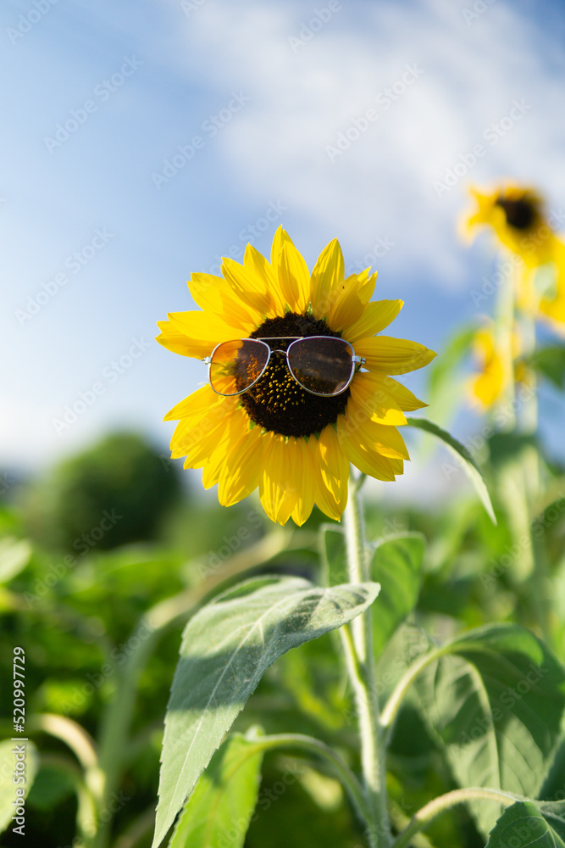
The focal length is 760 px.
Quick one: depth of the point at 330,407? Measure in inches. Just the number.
24.8
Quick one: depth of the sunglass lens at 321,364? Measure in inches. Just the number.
23.8
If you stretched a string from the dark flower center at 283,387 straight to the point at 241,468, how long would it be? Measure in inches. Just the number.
3.1
